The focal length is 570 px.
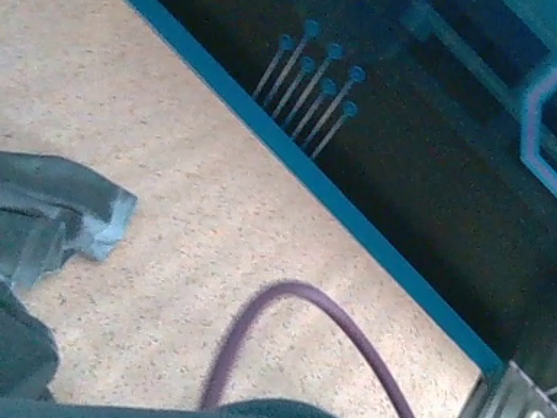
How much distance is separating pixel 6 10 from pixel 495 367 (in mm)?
691

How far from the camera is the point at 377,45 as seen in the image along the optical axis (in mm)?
619

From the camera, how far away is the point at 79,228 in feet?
1.640

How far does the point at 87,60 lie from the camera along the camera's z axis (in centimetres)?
66.0

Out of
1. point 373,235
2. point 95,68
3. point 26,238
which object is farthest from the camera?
point 373,235

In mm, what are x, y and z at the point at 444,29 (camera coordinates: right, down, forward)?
(167, -179, 566)

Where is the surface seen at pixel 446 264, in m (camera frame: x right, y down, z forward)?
(0.210, 0.070, 0.686)

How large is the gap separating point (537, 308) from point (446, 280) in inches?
4.59

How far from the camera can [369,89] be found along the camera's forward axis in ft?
2.125

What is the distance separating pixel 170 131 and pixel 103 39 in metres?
0.137

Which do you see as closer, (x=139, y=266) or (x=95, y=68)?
(x=139, y=266)

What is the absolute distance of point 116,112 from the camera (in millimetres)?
635

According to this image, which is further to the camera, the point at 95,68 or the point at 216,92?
the point at 216,92

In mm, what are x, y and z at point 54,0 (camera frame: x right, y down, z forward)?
(-250, -233, 690)

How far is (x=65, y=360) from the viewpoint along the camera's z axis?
18.27 inches

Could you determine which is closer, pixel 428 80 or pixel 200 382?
pixel 200 382

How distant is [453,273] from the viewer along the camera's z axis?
0.684 metres

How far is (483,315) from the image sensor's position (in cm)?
68.4

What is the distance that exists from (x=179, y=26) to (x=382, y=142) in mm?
311

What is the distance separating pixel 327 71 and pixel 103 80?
0.248m

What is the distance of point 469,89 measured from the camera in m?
0.576

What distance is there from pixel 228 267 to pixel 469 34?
0.333 metres

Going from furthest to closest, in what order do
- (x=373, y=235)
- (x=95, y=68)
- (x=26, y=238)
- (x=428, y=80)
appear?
(x=373, y=235) → (x=95, y=68) → (x=428, y=80) → (x=26, y=238)
